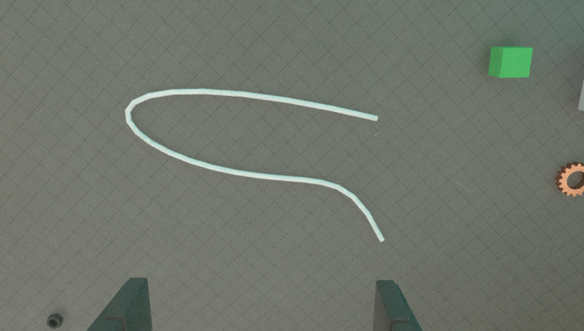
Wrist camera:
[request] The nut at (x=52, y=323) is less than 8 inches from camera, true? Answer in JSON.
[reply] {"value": false}
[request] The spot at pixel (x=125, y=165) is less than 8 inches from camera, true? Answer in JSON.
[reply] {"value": false}
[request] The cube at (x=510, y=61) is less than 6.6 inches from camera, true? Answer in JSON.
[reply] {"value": false}
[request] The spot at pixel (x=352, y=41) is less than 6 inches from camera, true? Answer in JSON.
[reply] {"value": false}
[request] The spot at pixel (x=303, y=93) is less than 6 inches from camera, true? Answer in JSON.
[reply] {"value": false}
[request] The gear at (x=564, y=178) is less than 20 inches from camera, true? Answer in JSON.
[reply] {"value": true}
